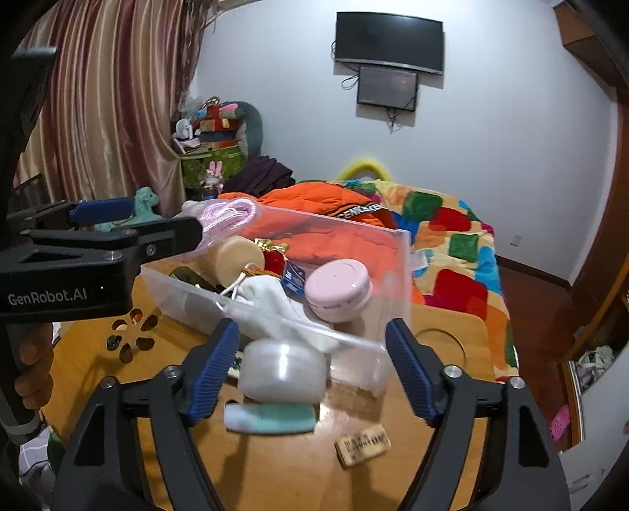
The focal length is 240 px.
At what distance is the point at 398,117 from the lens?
1.362m

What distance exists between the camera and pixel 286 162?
1830mm

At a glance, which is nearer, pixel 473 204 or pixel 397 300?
pixel 397 300

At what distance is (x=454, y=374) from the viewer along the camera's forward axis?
6.8 cm

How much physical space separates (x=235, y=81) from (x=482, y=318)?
2.223 metres

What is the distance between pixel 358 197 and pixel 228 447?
1.500 ft

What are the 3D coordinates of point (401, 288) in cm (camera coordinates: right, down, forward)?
(8.0, 2.4, 20.1)

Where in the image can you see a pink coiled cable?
(232, 212)

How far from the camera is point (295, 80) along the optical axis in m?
1.444

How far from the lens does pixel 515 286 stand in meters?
1.351

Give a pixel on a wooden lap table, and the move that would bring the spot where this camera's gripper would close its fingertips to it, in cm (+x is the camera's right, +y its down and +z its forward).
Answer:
(275, 464), offset (-2.7, 11.6, 0.5)

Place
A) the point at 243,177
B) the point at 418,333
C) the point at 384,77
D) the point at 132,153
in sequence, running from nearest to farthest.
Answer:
the point at 418,333, the point at 243,177, the point at 384,77, the point at 132,153

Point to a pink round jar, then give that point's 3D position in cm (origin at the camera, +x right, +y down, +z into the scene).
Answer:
(340, 291), at (2.6, 2.5, 20.3)

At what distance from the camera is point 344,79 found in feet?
4.399

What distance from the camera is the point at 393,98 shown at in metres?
1.247

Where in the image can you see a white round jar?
(283, 372)

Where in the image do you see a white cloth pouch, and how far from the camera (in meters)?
(267, 303), 0.187 meters

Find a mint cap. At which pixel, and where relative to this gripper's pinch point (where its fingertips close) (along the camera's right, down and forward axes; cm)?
(271, 419), offset (-3.0, 8.3, 2.5)

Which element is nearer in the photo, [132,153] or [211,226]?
[211,226]

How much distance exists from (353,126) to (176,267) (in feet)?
5.435

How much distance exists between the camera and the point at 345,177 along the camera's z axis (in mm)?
1731

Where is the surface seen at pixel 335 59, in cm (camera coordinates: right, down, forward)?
(17.7, -136.9, 121.8)

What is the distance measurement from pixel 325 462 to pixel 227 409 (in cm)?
8.8
